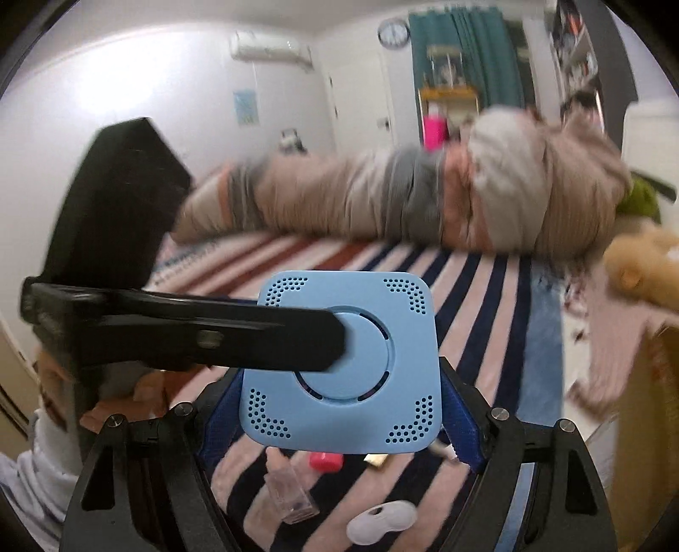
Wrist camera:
Prompt: Is it the surface at 406,264 or the striped blanket at 488,289 that's closer to the camera?
a. the striped blanket at 488,289 b. the surface at 406,264
Response: a

Prompt: The surface at 197,135 vs the surface at 172,123: how much deeper into the scene is the first?
a. 0.246 meters b. 0.651 meters c. 0.400 meters
Response: a

Prompt: Who is nearer to the camera, the surface at 228,180 or the pink bottle at 325,461?
a. the pink bottle at 325,461 b. the surface at 228,180
Response: a

Prompt: what's the real distance the pink bottle at 325,461 to the striped blanket at 488,289
a. 0.206 meters b. 0.419 meters
Response: b

Prompt: The surface at 414,149 nearer to the lens than the surface at 225,392?
a. Yes b. No
Response: b

Prompt: What's the distance to the surface at 273,240 from the camera position?
a. 0.793 meters b. 1.280 meters
Response: a

